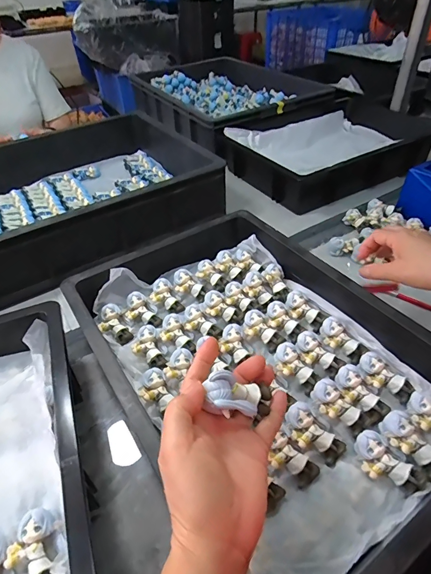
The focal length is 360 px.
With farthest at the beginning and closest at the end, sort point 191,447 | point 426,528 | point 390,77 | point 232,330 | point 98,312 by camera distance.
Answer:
point 390,77 → point 98,312 → point 232,330 → point 426,528 → point 191,447

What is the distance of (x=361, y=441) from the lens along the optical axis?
1.131 feet

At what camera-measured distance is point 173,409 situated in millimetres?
240

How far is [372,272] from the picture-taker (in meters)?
0.446

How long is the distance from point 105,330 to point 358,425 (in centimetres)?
33.1

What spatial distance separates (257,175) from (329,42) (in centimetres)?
148.4

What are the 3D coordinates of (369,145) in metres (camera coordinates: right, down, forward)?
(0.373, -0.343, 0.868)

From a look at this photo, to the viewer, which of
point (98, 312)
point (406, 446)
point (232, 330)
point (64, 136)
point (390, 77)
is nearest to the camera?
point (406, 446)

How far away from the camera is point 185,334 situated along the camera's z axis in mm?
475

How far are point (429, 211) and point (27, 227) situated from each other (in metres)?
0.659

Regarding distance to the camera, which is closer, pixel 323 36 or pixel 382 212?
pixel 382 212

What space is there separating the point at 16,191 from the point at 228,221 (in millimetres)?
528

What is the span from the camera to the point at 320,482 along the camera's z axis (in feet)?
1.093

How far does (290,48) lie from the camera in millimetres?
2033

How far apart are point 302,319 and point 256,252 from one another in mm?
142

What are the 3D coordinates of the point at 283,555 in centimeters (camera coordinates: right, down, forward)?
(5.6, 22.3, 29.7)

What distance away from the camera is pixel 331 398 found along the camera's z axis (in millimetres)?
378

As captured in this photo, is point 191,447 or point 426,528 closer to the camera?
point 191,447

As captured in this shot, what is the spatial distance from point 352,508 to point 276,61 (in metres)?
2.437

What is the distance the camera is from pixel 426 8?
27.39 inches

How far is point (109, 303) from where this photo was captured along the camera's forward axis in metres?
0.514

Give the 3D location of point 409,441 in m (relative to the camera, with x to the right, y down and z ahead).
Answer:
(0.184, 0.147, 0.341)

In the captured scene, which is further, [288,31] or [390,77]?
[288,31]
